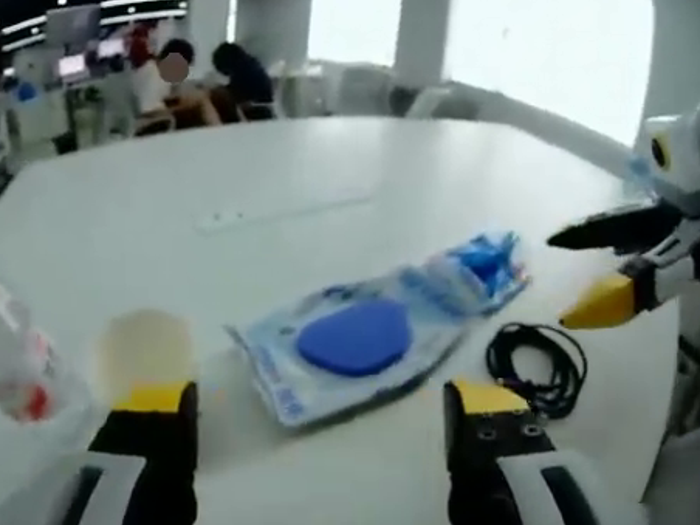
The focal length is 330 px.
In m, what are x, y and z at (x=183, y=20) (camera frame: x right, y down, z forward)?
(-2.723, -4.092, 3.915)

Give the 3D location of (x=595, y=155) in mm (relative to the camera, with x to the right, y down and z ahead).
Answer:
(1739, -704, 1735)

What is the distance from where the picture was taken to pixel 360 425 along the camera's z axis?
0.736 ft

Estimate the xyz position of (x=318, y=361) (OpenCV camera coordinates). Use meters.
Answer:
(-0.024, 0.079, 0.255)

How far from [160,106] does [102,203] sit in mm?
1845

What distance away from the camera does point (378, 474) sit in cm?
19.1

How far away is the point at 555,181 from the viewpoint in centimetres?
88.7

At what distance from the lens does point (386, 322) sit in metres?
0.30

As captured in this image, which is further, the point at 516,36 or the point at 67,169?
the point at 516,36

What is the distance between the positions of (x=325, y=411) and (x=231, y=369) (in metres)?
0.09

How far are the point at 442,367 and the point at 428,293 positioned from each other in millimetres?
83

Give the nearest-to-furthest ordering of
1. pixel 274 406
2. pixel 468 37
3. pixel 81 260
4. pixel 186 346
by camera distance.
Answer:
pixel 186 346 < pixel 274 406 < pixel 81 260 < pixel 468 37

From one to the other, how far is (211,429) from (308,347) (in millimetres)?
104

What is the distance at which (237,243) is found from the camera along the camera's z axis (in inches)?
15.47

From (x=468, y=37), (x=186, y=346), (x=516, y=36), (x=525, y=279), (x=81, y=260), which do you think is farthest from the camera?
(x=468, y=37)

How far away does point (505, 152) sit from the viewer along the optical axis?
1.08m

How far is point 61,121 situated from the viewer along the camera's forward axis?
7.412ft

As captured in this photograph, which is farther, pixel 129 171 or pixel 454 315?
pixel 129 171

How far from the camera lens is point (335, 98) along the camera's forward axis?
2383 millimetres

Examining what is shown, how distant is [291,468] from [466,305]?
23.2 cm

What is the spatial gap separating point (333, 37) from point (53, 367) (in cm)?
440.5

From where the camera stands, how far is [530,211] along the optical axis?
620 millimetres
